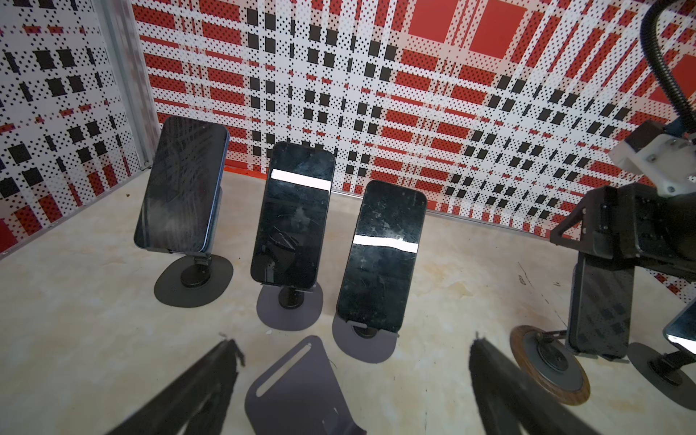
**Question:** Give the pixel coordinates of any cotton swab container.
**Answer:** I can't spot any cotton swab container.

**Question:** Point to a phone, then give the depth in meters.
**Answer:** (x=598, y=308), 0.278m

